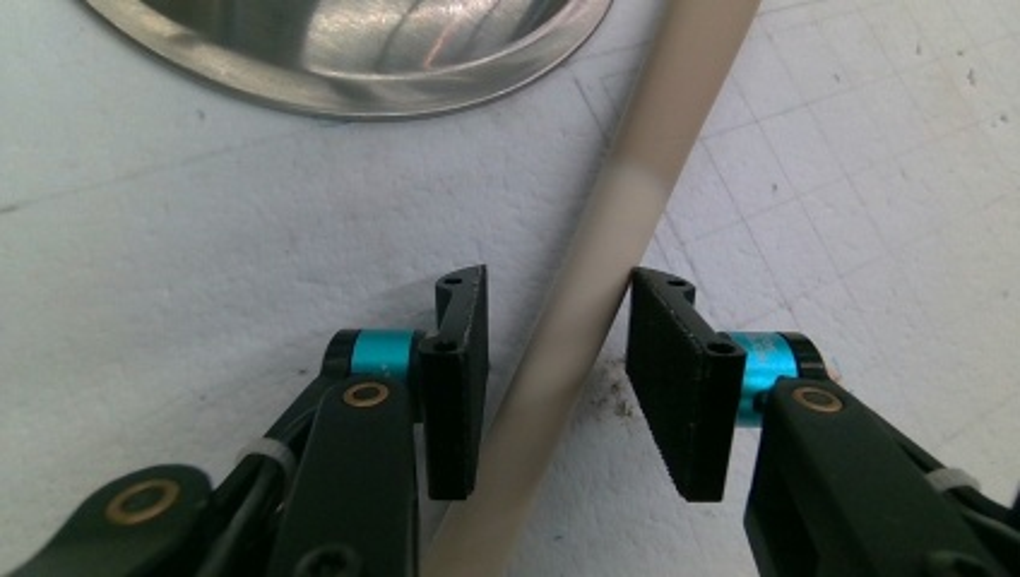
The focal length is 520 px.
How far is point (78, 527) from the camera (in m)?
0.05
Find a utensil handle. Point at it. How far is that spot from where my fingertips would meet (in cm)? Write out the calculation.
Where the fingertips would meet: pixel (557, 317), depth ≈ 11.2 cm
Utensil handle: pixel (590, 299), depth ≈ 9.4 cm
Forward = object depth - fingertip depth = 9.4 - 11.2 = -1.8 cm
Right of the fingertips ≈ 0.4 cm
Down from the fingertips ≈ -0.4 cm
Straight-line distance = sqrt(forward^2 + right^2 + down^2) = sqrt((-1.8)^2 + 0.4^2 + (-0.4)^2) = 1.9 cm
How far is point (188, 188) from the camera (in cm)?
10.2
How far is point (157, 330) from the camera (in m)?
0.10
